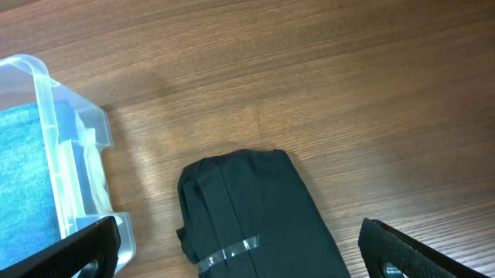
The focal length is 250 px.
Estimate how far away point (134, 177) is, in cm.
37.2
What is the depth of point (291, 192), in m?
0.33
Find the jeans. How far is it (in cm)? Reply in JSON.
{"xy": [23, 177], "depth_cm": 29.0}
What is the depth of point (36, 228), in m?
0.28
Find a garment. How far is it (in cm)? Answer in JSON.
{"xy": [255, 220], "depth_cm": 31.1}
